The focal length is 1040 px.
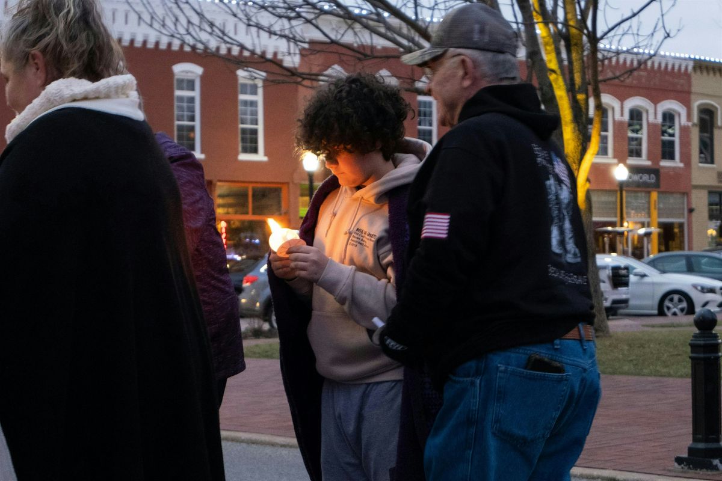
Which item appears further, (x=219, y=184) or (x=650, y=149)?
(x=650, y=149)

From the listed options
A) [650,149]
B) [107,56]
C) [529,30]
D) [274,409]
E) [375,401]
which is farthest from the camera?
[650,149]

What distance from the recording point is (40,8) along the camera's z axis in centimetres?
270

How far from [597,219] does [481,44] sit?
34.4 m

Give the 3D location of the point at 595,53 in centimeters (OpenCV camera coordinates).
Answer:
(290, -231, 1284)

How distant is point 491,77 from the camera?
9.16 feet

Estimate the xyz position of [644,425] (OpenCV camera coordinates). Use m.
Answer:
(2.11, 1.38, 7.75)

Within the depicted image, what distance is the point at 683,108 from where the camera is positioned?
124 feet

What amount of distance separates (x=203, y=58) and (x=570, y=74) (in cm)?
1764

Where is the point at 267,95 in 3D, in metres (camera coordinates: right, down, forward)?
(-2.73, -4.23, 30.39)

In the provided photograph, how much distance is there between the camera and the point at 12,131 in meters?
2.68

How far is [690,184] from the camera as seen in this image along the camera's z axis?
38.2 meters

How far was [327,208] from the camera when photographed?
11.8ft

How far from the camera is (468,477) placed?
2.59 meters

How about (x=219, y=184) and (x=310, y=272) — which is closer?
(x=310, y=272)

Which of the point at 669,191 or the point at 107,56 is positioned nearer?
the point at 107,56

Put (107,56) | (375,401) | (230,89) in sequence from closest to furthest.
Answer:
(107,56) → (375,401) → (230,89)

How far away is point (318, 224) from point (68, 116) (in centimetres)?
121

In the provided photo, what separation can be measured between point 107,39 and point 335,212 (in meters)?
1.03

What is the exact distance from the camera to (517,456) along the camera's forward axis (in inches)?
102

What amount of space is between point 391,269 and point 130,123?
0.98 metres

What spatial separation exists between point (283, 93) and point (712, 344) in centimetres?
2510

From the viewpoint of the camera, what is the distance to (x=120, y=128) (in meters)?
2.63
